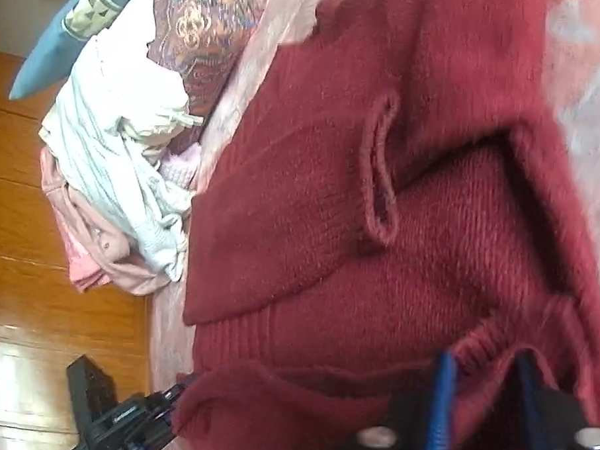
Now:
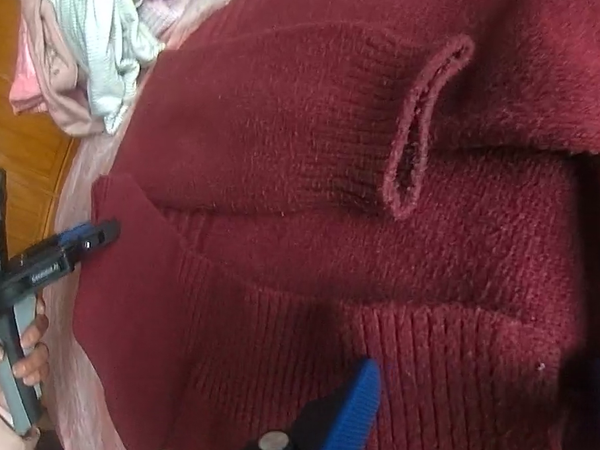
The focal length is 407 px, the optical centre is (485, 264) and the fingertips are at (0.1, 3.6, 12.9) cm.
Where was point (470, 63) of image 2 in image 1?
[400, 108]
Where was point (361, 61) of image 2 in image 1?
[333, 142]
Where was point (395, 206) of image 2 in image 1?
[382, 235]
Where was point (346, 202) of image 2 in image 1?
[357, 248]
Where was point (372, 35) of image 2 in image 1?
[334, 119]
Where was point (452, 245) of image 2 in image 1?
[430, 246]
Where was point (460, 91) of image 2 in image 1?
[403, 131]
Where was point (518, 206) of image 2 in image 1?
[465, 195]
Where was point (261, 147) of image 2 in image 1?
[289, 237]
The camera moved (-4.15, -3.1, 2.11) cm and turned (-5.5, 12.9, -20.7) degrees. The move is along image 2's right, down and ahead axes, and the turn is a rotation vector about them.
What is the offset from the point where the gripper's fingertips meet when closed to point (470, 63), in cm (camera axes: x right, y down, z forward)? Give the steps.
Same point in image 1: (400, 108)
Lens distortion: large, but it mostly cancels out here
With the camera's turn undone = (400, 108) rotated by (5.5, -12.9, 20.7) degrees = (371, 11)
Disparity in x = 371 - 470 = -99 px
Pixels from centre = 371 - 485 = -114 px
Depth = (focal length × move right - pixels from centre × move ahead) / disparity = (407 × (-4.15) - (-114) × 2.11) / (-99) = (-1689.05 - (-240.54)) / (-99) = -1448.51 / (-99) = 14.6 cm
Right of the camera ≈ -0.6 cm
Down from the camera ≈ -7.9 cm
Offset = (right, down, depth) - fingertips = (-0.6, -7.9, 14.6) - (0.1, 3.6, 12.9) = (-0.7, -11.5, 1.7) cm
Between the fingers? no
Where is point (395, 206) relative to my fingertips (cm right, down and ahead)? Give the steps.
Same point in image 1: (382, 235)
Lens distortion: small
With the camera's turn undone = (382, 235) rotated by (5.5, -12.9, 20.7) degrees = (303, 136)
Disparity in x = 303 - 395 = -92 px
Pixels from centre = 303 - 485 = -182 px
Depth = (focal length × move right - pixels from centre × move ahead) / disparity = (407 × (-4.15) - (-182) × 2.11) / (-92) = (-1689.05 - (-384.02)) / (-92) = -1305.03 / (-92) = 14.2 cm
Right of the camera = (x - centre x) × depth / focal length = (395 - 485) × 14.2 / 407 = -3.1 cm
Down from the camera = (y - centre y) × depth / focal length = (206 - 264) × 14.2 / 407 = -2.0 cm
Offset = (right, down, depth) - fingertips = (-3.1, -2.0, 14.2) - (0.1, 3.6, 12.9) = (-3.2, -5.6, 1.3) cm
Between the fingers? no
